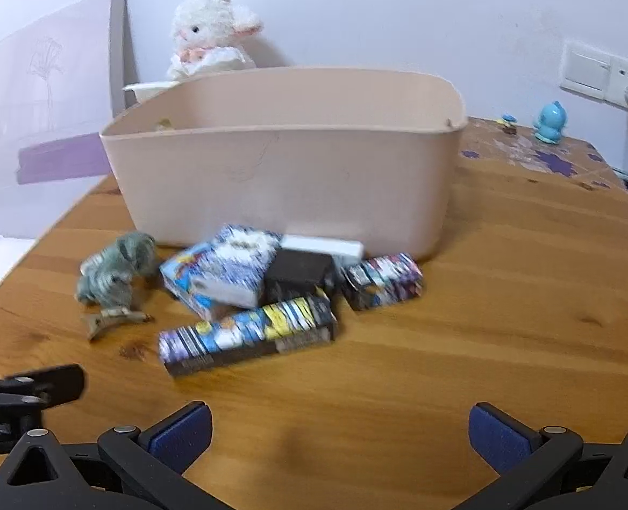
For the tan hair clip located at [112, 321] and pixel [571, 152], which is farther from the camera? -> Pixel [571, 152]
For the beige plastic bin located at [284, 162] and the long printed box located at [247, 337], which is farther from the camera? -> The beige plastic bin
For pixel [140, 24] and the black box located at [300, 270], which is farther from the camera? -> Pixel [140, 24]
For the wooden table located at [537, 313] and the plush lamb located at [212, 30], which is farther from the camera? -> The plush lamb
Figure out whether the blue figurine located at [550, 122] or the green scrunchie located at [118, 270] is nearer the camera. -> The green scrunchie
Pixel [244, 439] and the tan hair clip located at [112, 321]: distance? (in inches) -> ~5.8 inches
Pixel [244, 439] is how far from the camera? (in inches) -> ~8.2 inches
